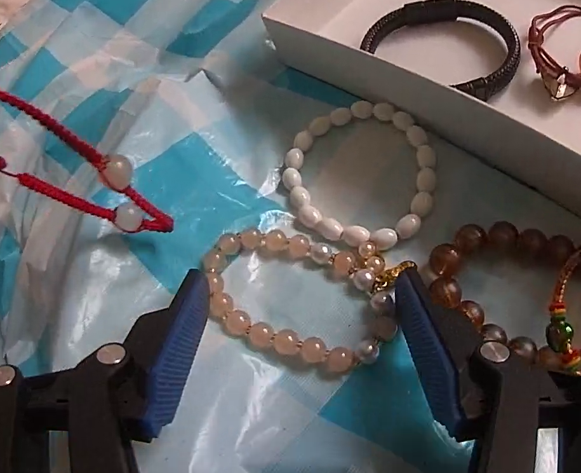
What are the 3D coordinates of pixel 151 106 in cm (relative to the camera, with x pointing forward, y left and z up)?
(16.9, 6.6, 6.0)

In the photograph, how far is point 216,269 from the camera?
0.134 meters

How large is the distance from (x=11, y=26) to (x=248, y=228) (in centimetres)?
38.1

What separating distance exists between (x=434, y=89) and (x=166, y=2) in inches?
9.13

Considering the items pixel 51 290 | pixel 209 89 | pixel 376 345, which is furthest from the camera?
pixel 209 89

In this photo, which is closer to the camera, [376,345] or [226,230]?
[376,345]

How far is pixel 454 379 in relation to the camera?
74 millimetres

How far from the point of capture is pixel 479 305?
0.119 meters

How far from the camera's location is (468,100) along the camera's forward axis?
0.118 metres

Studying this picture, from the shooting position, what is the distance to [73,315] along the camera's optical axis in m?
0.115

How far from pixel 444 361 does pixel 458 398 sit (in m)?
0.011

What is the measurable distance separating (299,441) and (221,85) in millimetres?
171

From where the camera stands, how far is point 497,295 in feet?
0.391

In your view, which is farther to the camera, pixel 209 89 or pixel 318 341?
pixel 209 89

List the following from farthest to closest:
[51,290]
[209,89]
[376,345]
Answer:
[209,89], [51,290], [376,345]

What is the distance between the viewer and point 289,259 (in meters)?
0.140

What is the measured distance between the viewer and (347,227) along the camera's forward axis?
143 millimetres

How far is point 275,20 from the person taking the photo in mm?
164

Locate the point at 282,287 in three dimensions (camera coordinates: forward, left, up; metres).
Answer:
(0.134, 0.003, -0.018)

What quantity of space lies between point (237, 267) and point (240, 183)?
39mm

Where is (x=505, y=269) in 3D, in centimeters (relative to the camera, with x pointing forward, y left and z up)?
(12.1, -7.4, -1.3)

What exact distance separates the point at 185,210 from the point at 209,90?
7.9 cm

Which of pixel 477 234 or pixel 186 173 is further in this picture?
pixel 186 173
